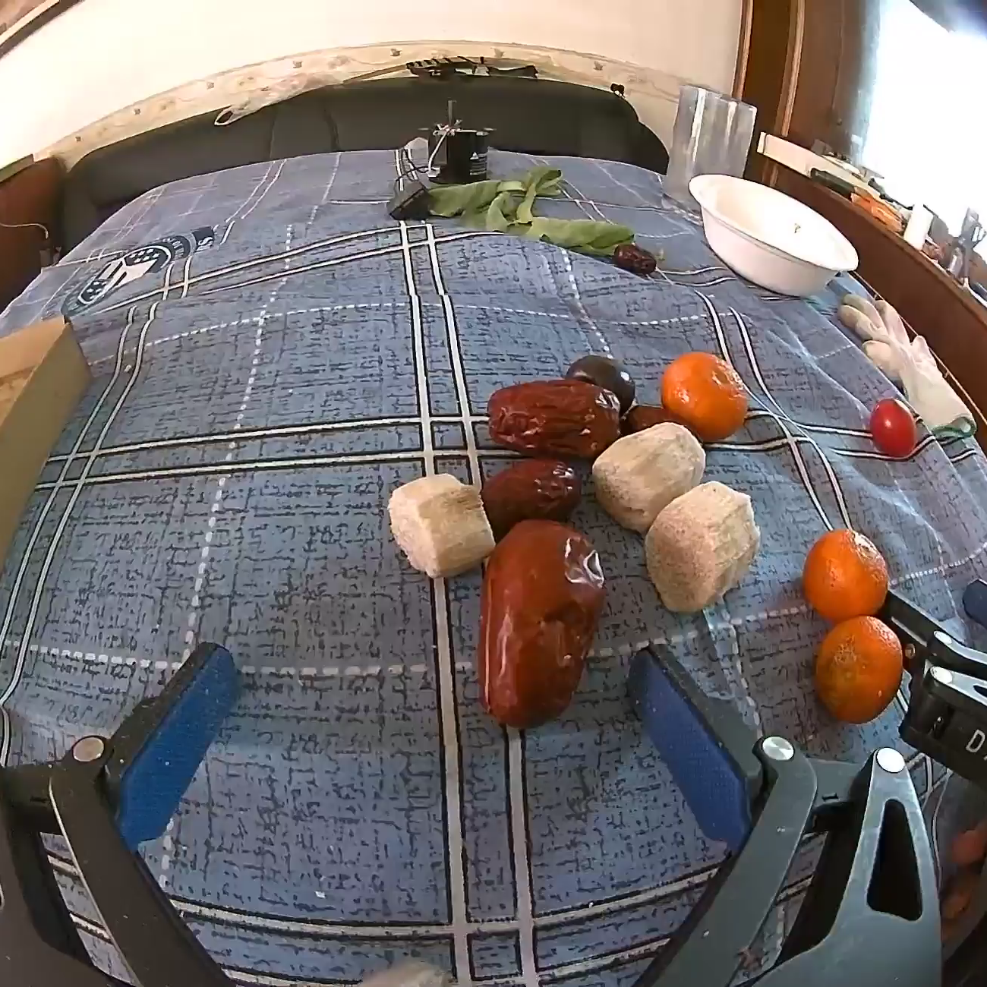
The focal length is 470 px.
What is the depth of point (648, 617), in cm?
11.7
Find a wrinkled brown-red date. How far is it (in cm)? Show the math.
Location: (543, 588)
Edge pixels: (480, 617), (594, 632)
Apparent span = sqrt((594 - 480)^2 + (632 - 617)^2) = 115 px
Real span ≈ 2.5 cm
Depth = focal length * real span / apparent span = 470 * 2.5 / 115 = 10.2 cm
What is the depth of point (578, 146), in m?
0.88
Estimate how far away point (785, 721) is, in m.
0.09
